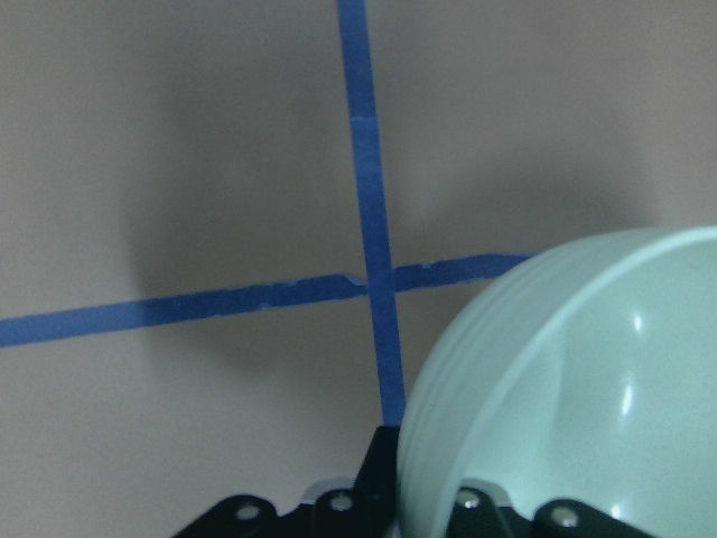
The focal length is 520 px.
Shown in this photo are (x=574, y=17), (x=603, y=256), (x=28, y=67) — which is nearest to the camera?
(x=603, y=256)

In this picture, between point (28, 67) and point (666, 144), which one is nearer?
point (28, 67)

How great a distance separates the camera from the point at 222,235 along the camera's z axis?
184mm

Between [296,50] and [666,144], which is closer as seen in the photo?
[296,50]

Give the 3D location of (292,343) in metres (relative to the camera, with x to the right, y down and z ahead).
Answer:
(-0.025, 0.027, 0.193)

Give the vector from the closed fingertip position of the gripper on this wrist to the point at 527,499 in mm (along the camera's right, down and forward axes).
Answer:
(45, 22, 21)

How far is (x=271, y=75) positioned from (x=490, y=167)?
0.086m

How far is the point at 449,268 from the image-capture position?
19.8cm

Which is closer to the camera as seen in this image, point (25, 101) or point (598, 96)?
point (25, 101)

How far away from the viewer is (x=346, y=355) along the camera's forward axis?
0.196 m

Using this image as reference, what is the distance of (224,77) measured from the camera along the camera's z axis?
17.6cm

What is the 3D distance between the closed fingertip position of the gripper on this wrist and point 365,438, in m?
0.044

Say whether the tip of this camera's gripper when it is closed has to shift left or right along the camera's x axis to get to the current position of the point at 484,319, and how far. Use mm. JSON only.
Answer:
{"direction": "right", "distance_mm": 20}

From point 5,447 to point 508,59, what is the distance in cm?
22.7

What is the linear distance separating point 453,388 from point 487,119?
0.363 feet

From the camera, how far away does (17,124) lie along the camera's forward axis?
0.168 metres

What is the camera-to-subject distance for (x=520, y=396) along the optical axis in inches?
6.94

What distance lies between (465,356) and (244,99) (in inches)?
4.51

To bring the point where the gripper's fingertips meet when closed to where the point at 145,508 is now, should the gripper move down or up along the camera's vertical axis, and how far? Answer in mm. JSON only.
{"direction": "down", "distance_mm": 31}

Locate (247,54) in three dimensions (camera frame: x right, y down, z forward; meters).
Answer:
(-0.039, -0.074, 0.176)

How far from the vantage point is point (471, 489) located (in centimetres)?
11.8

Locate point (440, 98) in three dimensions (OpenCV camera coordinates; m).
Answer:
(0.029, -0.063, 0.189)

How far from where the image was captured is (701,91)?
0.678ft

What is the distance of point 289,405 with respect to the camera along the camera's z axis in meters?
0.196

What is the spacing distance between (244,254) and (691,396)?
0.527 ft

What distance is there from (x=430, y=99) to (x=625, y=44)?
8.0 cm

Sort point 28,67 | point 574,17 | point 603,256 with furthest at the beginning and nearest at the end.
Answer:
point 574,17 → point 28,67 → point 603,256
